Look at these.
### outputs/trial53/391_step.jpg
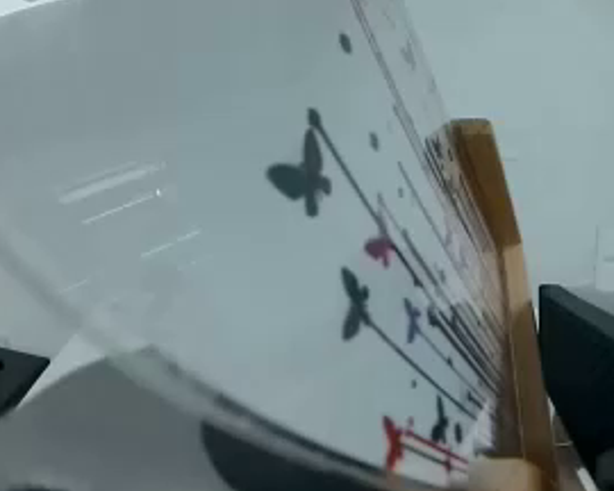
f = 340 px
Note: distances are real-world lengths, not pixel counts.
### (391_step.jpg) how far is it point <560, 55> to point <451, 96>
66.4 centimetres.

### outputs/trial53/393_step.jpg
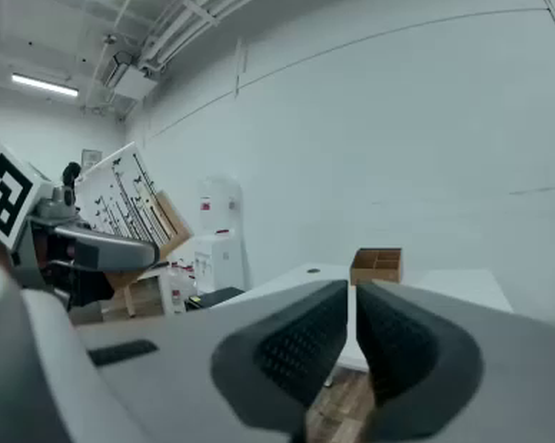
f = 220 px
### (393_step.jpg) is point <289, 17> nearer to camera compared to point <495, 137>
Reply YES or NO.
NO.

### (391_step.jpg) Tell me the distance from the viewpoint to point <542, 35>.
105.2 centimetres.

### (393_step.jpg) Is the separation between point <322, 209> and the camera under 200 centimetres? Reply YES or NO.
YES.

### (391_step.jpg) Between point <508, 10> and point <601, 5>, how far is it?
72.3 centimetres.

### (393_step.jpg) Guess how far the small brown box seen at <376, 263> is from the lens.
79.8 centimetres.

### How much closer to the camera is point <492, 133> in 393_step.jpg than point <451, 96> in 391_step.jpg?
48.0 centimetres.

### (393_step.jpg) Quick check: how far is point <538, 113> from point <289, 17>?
198.9 centimetres.

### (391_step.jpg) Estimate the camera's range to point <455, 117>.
113.4 centimetres.

